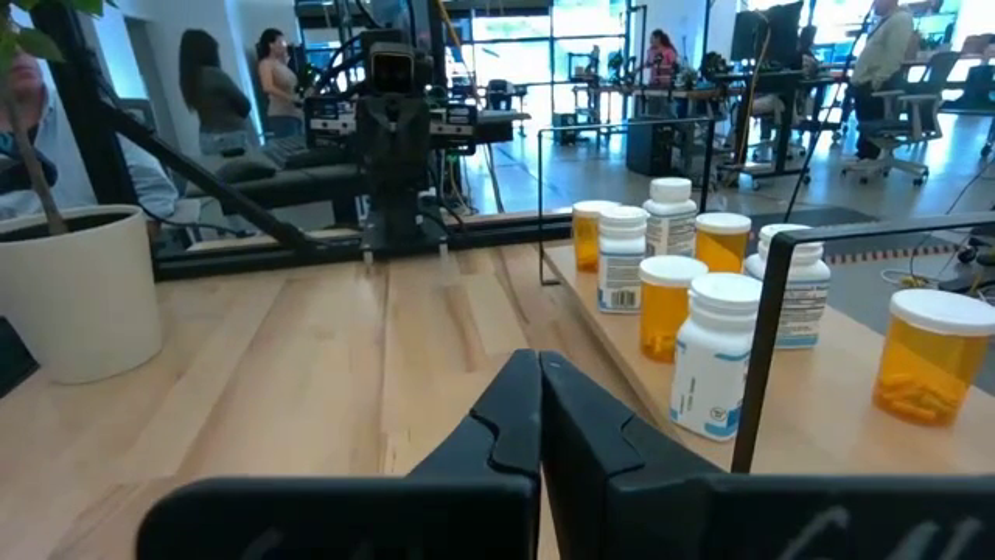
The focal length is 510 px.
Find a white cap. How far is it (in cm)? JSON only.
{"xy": [669, 271], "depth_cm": 33.9}
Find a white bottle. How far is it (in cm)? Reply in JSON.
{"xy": [717, 329], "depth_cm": 26.1}
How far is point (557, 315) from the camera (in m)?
0.53
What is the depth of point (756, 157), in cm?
393.4
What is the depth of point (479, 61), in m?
3.71
